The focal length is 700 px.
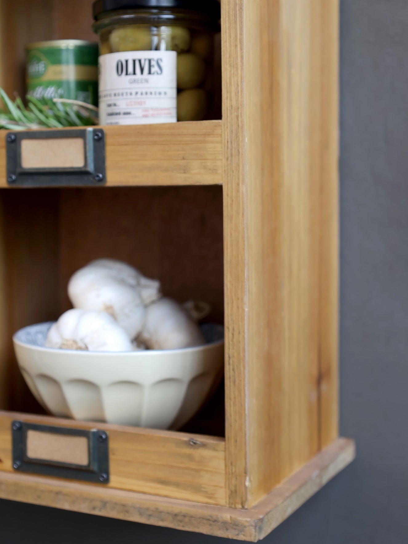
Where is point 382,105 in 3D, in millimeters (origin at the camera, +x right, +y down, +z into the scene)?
(183, -171, 718)

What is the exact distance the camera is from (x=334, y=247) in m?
0.74

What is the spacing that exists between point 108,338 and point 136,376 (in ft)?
0.14

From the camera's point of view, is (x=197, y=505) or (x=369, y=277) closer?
(x=197, y=505)

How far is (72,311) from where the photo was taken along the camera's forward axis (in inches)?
25.8

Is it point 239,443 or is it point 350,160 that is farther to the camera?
point 350,160

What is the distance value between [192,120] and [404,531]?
1.55 feet

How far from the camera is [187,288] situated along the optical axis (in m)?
0.82

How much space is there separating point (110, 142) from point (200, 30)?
0.14 m

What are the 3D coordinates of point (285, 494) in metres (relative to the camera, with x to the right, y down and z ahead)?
(0.07, 0.19, 0.60)

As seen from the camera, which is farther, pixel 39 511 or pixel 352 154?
pixel 39 511

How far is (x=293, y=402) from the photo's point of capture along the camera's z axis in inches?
25.6

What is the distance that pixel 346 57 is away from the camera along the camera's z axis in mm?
731

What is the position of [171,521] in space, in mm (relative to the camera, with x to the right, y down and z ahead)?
(-26, 199, 561)

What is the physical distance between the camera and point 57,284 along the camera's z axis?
2.86ft

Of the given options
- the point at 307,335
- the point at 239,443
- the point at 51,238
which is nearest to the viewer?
the point at 239,443

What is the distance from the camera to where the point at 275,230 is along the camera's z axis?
60cm

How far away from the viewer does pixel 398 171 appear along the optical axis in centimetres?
72

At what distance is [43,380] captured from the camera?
0.65 meters

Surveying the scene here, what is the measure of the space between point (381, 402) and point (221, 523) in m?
0.27

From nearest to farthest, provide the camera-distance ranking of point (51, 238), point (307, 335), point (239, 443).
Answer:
point (239, 443), point (307, 335), point (51, 238)

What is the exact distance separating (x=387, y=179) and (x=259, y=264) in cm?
23

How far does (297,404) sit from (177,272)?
241 millimetres
